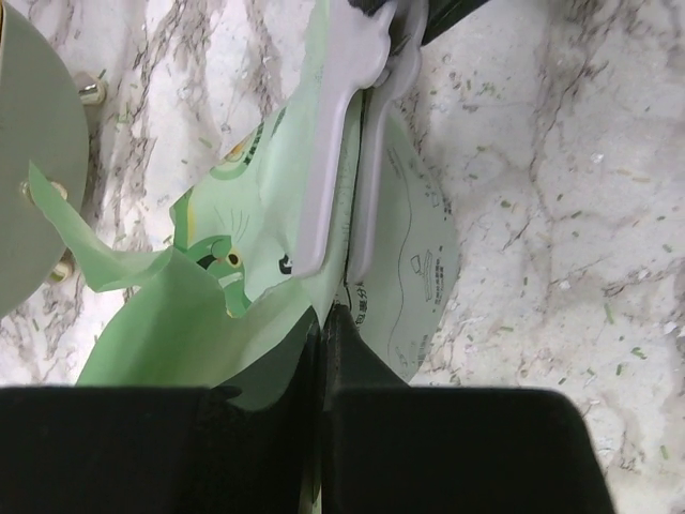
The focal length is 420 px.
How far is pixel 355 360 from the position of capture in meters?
0.093

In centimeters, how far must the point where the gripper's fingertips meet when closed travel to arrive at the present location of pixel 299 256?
2.9

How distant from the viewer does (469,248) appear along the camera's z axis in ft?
0.941

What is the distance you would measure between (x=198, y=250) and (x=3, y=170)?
15.2 centimetres

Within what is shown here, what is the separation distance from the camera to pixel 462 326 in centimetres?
29.5

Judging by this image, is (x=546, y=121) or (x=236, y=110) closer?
(x=546, y=121)

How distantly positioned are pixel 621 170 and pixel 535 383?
0.150m

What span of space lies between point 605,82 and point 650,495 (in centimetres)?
27.2

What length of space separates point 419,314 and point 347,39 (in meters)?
0.126

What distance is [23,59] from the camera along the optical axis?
25.6 cm

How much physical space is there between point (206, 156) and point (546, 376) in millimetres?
296

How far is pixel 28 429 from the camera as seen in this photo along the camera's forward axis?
31 millimetres

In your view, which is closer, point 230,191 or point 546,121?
point 230,191

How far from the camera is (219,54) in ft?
1.020

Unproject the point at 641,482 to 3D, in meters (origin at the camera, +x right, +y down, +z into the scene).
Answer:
(0.199, 0.148, 0.280)

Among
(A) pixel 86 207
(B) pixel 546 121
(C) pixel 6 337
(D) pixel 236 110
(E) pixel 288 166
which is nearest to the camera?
(E) pixel 288 166

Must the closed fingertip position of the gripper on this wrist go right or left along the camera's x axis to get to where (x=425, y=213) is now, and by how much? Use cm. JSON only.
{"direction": "right", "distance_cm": 4.5}

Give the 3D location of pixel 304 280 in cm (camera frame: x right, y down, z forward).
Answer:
(-1.3, 0.5, 13.3)

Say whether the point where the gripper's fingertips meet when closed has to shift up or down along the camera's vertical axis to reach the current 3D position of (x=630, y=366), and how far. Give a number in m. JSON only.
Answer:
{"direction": "down", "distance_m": 0.050}

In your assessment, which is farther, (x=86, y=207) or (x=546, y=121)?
(x=86, y=207)

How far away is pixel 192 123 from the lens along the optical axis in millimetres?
323

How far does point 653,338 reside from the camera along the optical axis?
0.877 feet

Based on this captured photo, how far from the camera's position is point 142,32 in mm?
323

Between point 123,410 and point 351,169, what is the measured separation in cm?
10.7

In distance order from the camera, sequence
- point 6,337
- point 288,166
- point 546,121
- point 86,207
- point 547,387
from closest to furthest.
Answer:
point 288,166 → point 546,121 → point 547,387 → point 86,207 → point 6,337

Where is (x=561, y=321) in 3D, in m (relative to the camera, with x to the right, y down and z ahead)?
(0.144, 0.040, 0.279)

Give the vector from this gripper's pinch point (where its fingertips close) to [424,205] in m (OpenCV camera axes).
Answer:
(0.045, -0.046, 0.054)
